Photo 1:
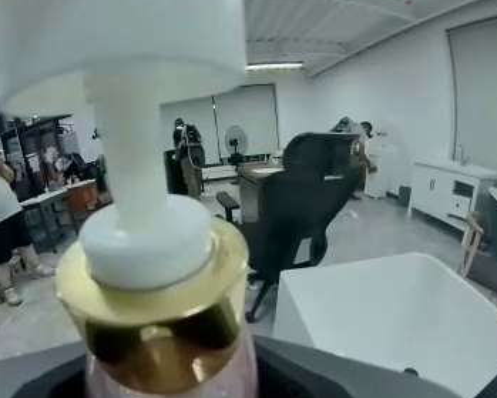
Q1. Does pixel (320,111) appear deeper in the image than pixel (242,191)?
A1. Yes

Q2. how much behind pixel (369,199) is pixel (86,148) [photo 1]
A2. 3.3 feet

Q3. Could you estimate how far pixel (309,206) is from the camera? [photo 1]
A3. 3.2 feet

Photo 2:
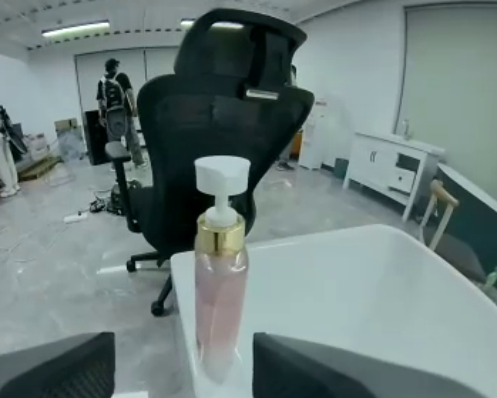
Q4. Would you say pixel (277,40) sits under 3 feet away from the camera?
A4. Yes

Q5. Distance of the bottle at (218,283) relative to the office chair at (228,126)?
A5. 1.5 feet

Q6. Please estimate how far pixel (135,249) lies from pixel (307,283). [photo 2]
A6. 4.1 feet

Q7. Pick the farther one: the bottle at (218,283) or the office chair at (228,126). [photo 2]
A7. The office chair

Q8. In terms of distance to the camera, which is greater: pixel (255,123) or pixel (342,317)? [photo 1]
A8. Pixel (255,123)

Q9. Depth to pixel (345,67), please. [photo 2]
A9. 10.8 feet

